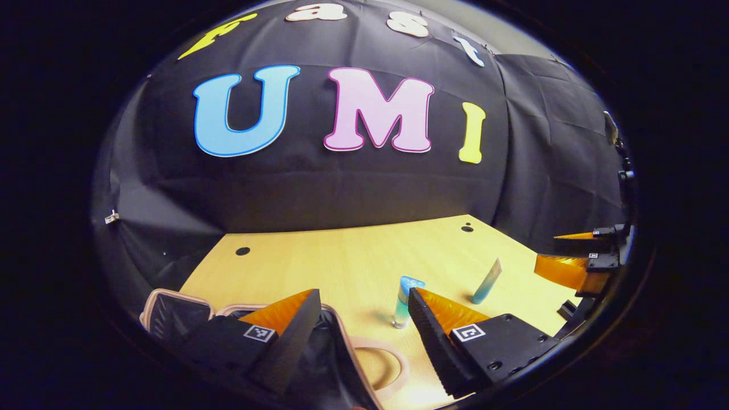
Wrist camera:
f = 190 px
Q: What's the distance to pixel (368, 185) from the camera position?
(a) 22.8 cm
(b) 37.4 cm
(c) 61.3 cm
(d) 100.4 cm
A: c
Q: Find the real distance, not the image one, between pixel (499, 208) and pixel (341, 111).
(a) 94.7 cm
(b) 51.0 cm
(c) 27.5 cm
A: a
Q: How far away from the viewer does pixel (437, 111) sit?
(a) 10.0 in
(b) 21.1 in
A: b
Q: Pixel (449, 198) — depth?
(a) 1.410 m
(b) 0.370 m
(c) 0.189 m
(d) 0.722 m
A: d
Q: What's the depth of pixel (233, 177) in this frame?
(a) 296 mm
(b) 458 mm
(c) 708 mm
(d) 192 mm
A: b
